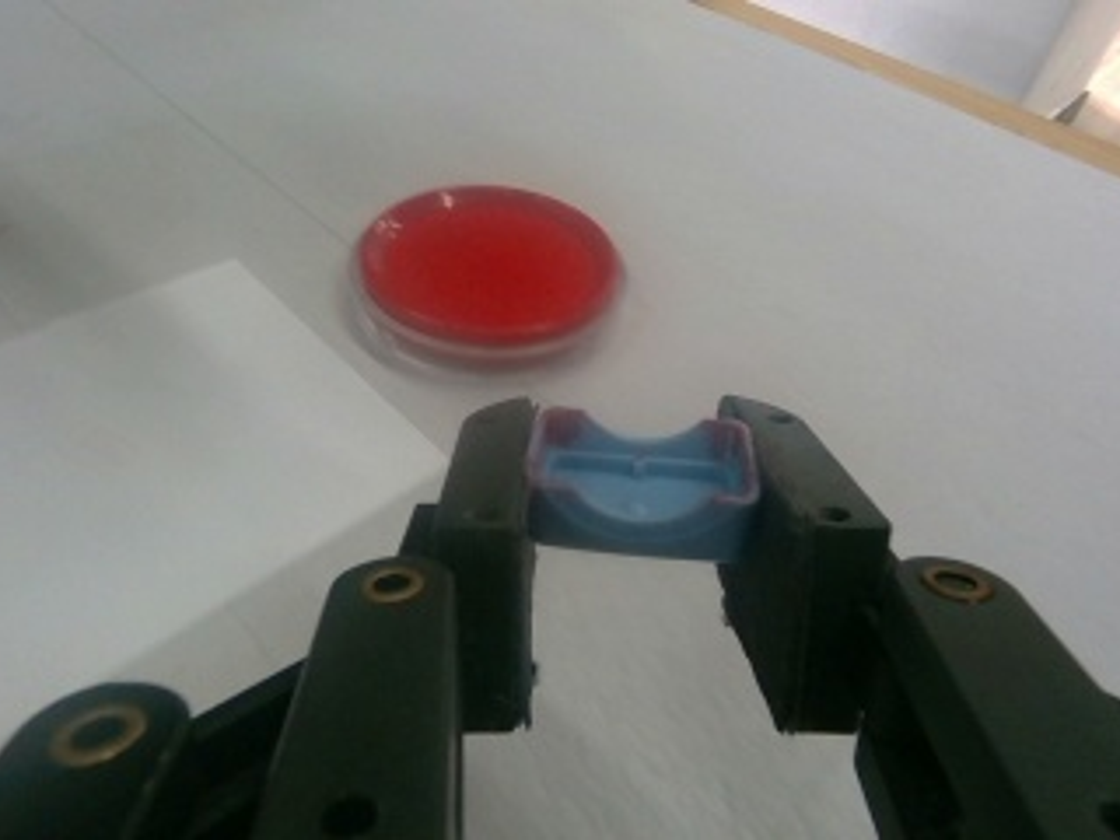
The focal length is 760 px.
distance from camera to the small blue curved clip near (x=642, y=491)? 7.7 centimetres
